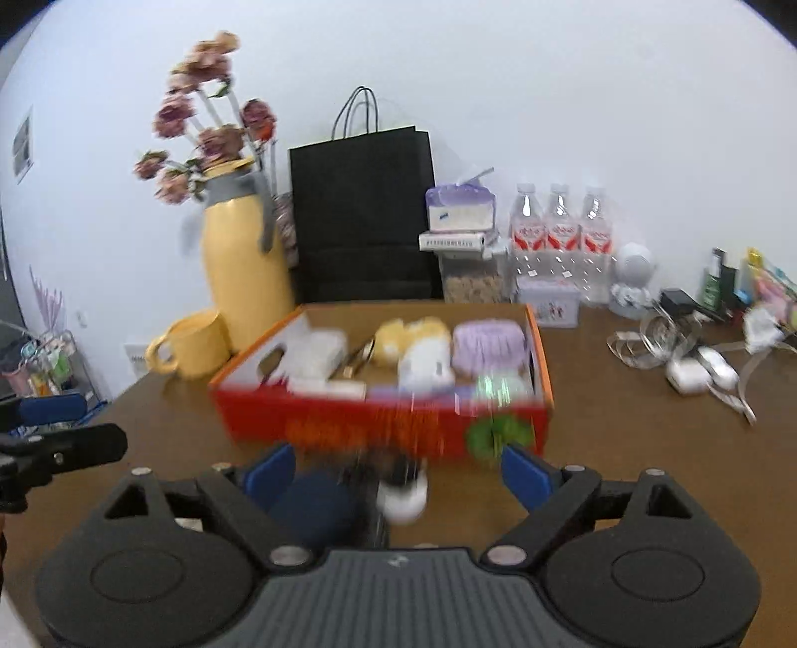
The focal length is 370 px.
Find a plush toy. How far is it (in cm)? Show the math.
Location: (394, 336)
Edge pixels: (366, 354), (442, 322)
Apparent size = √((442 - 366)² + (354 - 322)²) = 82 px
Physical size ≈ 10.2 cm
Depth = focal length · physical size / apparent size = 370 · 10.2 / 82 = 46.0 cm
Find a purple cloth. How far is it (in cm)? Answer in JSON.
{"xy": [485, 345], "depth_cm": 41.3}
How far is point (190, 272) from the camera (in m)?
0.889
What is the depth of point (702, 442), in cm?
28.1
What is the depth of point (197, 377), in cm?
51.6
